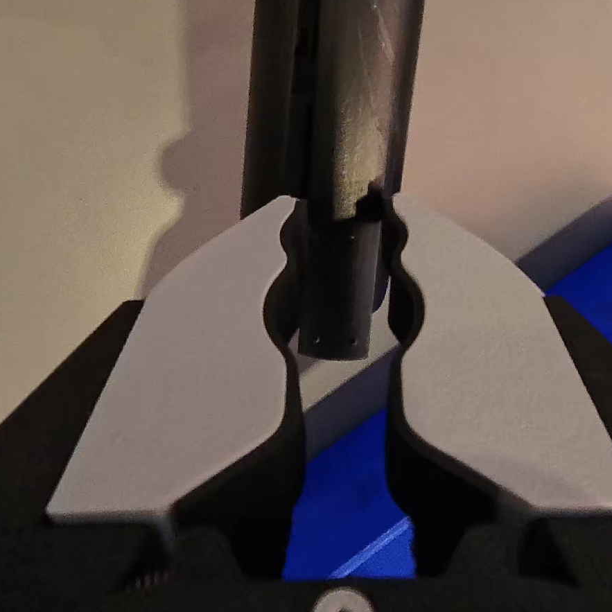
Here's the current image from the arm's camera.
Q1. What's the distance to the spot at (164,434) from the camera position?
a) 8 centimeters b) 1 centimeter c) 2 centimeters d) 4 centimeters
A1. a

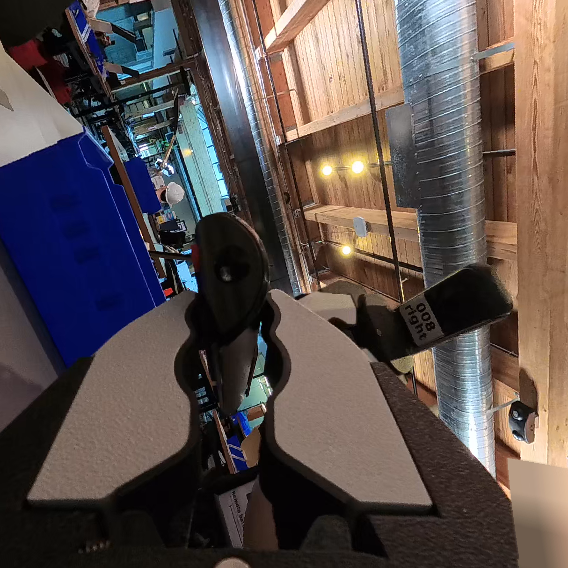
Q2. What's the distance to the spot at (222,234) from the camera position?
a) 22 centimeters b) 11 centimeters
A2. b

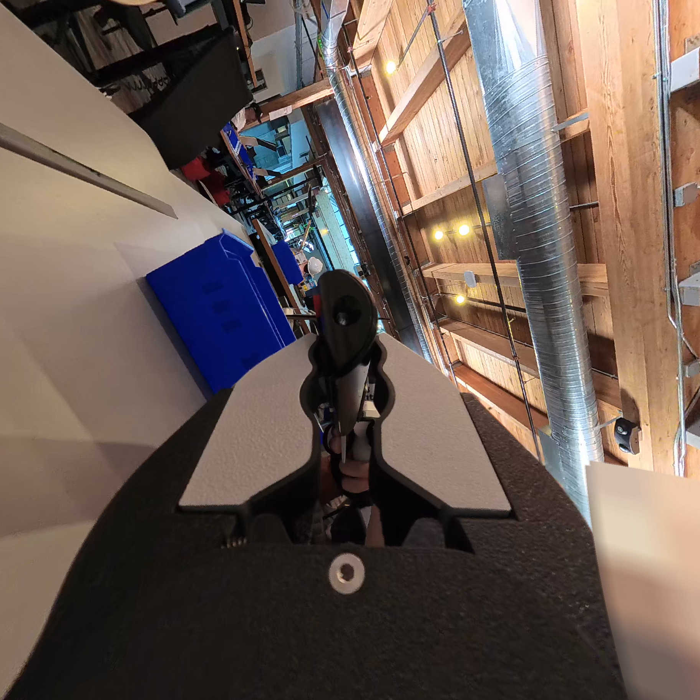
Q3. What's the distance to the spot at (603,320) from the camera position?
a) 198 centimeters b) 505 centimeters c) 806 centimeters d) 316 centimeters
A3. d

